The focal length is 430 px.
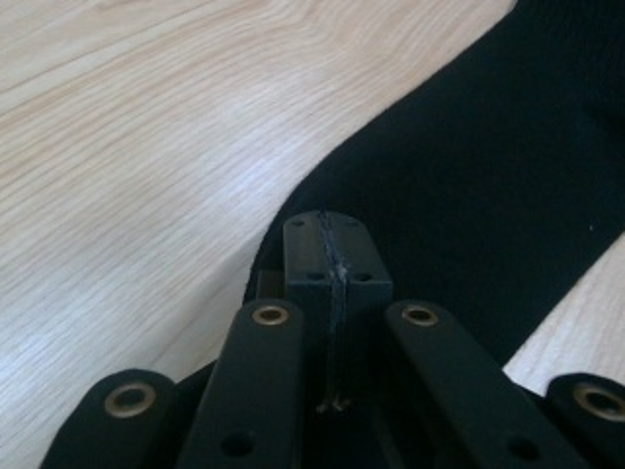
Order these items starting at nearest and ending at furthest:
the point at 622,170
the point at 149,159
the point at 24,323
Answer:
the point at 24,323 < the point at 149,159 < the point at 622,170

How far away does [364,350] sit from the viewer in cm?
8.1

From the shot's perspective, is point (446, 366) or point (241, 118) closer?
point (446, 366)

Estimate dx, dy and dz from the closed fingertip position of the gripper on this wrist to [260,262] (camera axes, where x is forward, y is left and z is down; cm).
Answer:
(-0.4, 1.5, 0.0)

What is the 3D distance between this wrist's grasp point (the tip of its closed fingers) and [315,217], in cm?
2.1

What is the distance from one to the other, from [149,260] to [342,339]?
57 mm

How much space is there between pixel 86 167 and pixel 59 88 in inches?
1.19

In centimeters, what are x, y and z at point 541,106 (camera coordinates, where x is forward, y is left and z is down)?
(14.7, -7.6, -4.3)

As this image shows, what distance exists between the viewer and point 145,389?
5.9 cm

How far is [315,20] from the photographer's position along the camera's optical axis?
0.506ft

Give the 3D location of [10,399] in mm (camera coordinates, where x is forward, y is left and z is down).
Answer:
(89, 67, 37)

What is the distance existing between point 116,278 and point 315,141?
0.230 ft

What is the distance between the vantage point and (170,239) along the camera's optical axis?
0.111 metres

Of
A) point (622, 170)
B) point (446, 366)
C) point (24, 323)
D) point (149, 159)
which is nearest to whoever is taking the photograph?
point (446, 366)

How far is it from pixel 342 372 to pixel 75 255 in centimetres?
7.3

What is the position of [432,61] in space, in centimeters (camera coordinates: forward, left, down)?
(15.6, -4.3, -6.2)

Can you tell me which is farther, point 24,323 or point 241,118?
point 241,118

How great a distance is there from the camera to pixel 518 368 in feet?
0.348

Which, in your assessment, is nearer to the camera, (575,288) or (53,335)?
(53,335)

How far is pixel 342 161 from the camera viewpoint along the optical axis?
117 mm

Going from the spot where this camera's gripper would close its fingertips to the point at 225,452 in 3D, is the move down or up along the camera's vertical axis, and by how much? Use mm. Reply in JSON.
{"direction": "down", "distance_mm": 17}

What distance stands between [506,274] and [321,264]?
0.053 metres

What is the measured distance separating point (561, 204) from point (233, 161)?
0.094 m

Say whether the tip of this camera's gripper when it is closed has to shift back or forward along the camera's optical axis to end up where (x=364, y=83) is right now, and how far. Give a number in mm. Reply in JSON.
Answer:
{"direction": "forward", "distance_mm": 32}

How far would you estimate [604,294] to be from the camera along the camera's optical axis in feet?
0.424

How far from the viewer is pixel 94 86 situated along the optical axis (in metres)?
0.125

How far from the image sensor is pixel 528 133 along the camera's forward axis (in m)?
0.138
